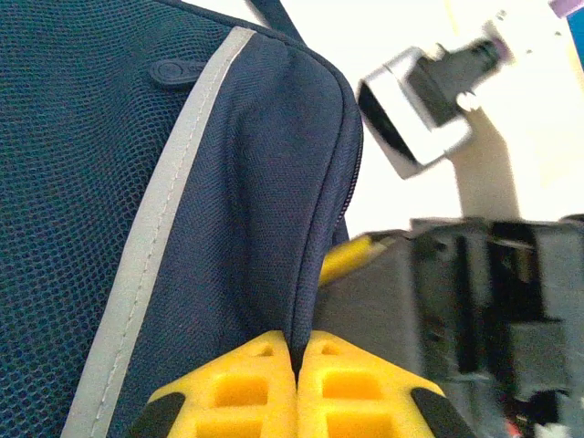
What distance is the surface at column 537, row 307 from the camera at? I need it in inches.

3.6 in.

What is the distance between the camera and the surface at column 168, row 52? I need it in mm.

131 mm.

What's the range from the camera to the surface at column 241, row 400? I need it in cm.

7.2 cm.

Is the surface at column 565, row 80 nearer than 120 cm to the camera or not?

Yep.

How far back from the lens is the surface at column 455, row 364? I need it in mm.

103 mm.

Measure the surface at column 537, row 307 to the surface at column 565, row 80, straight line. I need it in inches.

23.4 in.

